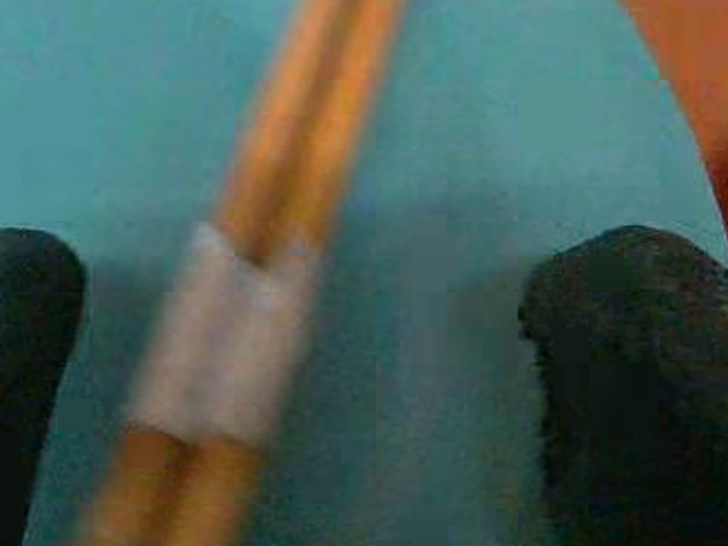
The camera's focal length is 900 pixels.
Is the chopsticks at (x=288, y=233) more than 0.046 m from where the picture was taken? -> Yes
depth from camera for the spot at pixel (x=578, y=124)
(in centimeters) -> 12 cm or so.
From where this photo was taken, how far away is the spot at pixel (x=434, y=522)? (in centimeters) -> Approximately 10 cm.
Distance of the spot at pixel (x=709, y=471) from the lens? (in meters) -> The camera is 0.07 m from the spot at pixel (x=709, y=471).
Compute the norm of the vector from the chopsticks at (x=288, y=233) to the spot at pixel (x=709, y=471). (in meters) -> It comes to 0.05 m.
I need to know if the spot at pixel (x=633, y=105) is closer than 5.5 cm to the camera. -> No
